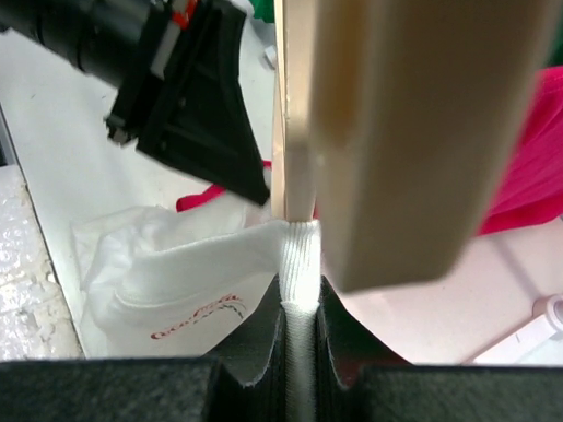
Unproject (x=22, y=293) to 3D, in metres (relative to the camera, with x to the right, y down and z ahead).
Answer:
(-0.259, 0.083, 0.441)

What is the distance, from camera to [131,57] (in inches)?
9.41

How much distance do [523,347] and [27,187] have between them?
2.069 ft

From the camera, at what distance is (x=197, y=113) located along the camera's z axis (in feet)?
0.839

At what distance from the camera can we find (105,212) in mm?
507

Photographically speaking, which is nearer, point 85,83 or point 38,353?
point 38,353

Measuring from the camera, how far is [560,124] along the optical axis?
1.054 feet

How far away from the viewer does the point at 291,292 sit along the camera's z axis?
0.371 ft

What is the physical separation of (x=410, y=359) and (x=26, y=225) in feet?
1.510

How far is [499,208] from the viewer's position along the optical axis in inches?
18.71

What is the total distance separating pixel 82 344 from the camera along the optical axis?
435 mm

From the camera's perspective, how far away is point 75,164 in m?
0.527

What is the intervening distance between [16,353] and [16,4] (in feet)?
1.049

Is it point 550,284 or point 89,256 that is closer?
point 89,256

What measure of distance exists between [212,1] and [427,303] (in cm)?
45.2

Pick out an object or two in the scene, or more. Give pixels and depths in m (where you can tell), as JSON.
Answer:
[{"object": "hanger", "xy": [408, 106]}, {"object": "ribbed collar", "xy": [301, 270], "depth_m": 0.116}]

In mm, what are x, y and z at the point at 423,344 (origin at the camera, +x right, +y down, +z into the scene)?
(176, 166, 518)

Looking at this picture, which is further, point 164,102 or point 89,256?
point 89,256
